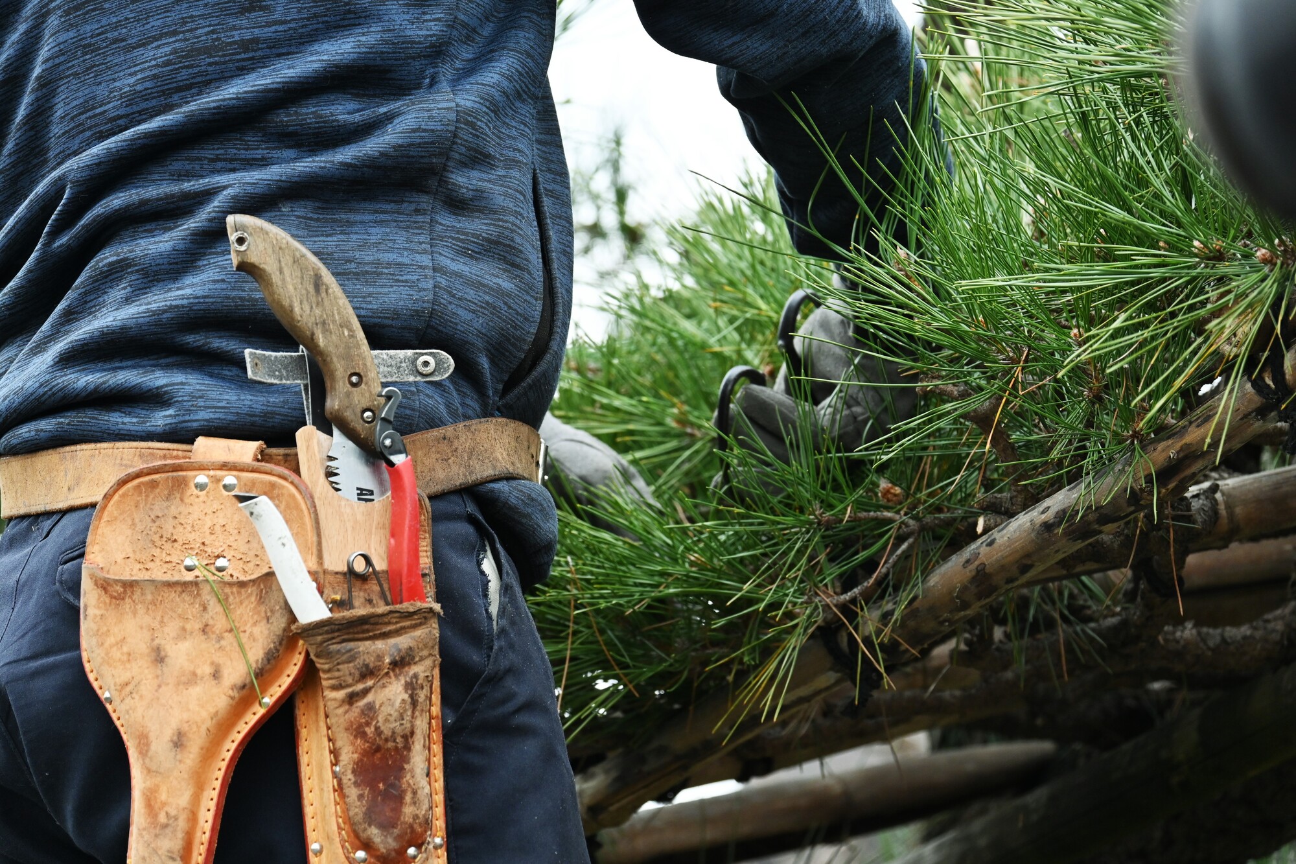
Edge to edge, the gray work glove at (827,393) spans 10cm.
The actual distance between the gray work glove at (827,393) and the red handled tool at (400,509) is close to 51cm.
